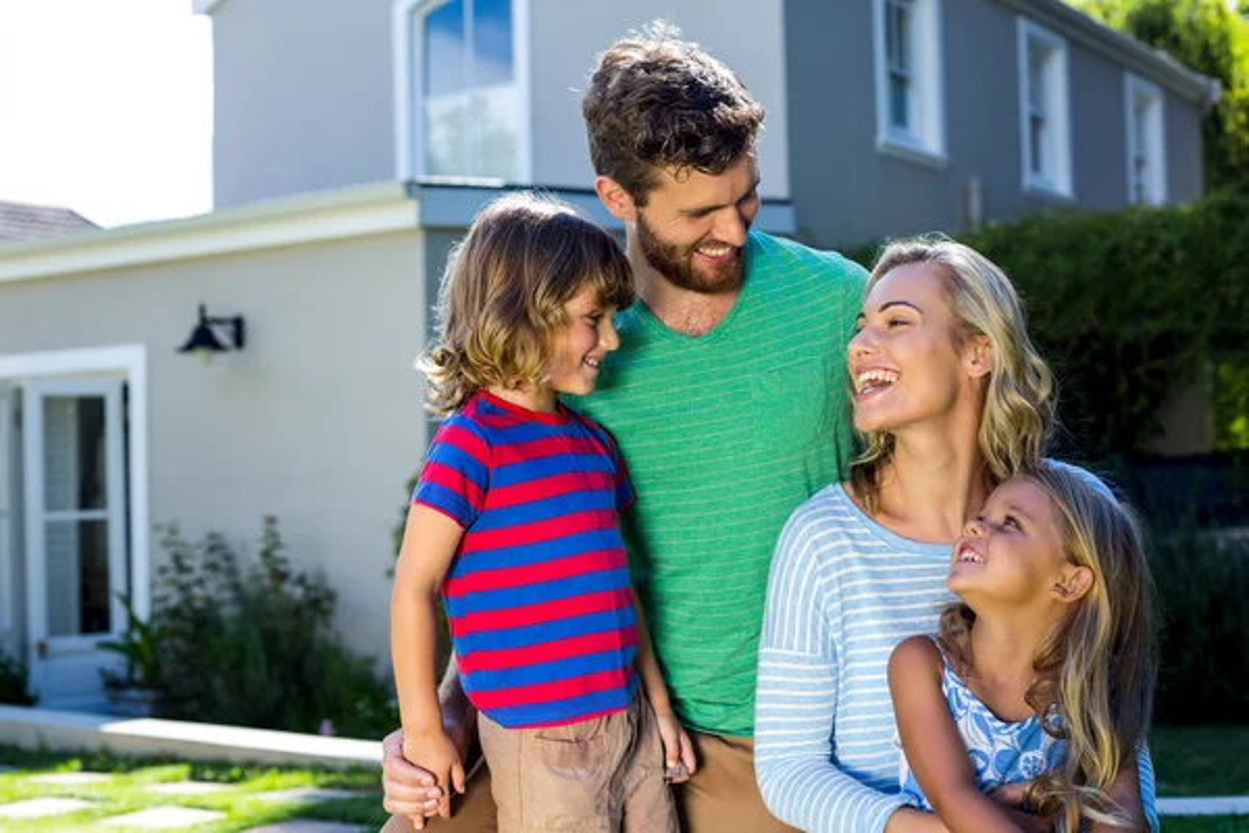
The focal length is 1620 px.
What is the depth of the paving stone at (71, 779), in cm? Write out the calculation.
Edge pixels: (30, 778), (112, 778)
Actual size ≈ 37.0 cm
Apparent size = 112 − 30 = 82 px
Depth = focal length × actual size ÷ apparent size = 1620 × 37.0 ÷ 82 = 731.0 cm
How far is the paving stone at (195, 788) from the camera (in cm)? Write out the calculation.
Edge pixels: (145, 787), (234, 788)
Actual size ≈ 38.4 cm
Apparent size = √((234 − 145)² + (788 − 787)²) = 89 px
Depth = focal length × actual size ÷ apparent size = 1620 × 38.4 ÷ 89 = 699.0 cm
